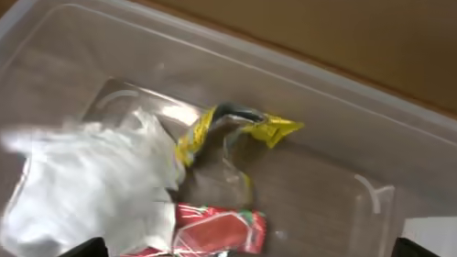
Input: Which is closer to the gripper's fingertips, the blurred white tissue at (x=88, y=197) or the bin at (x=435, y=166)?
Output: The blurred white tissue.
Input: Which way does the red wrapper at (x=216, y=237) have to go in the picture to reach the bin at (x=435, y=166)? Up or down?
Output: Up.
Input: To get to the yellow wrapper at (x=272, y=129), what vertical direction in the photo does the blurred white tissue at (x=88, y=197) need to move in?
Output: Up.
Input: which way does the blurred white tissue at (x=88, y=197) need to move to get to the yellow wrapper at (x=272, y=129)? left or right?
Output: Right.
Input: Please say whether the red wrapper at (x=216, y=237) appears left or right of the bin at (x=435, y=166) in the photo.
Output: Left.
